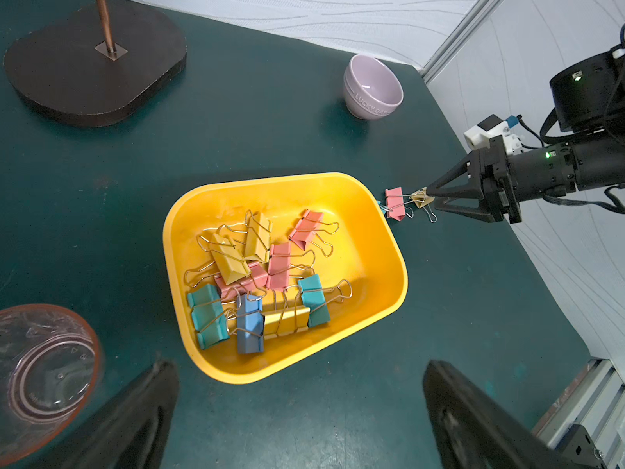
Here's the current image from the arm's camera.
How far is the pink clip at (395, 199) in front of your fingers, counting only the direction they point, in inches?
13 in
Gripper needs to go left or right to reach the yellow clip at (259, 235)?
Left
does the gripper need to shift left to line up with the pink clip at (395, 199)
Nope
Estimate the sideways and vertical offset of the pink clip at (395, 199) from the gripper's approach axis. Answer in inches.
Right by 6 in; down by 3 in
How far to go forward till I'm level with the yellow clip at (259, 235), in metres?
0.20 m
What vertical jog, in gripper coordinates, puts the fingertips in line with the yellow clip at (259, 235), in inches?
Down by 2 in
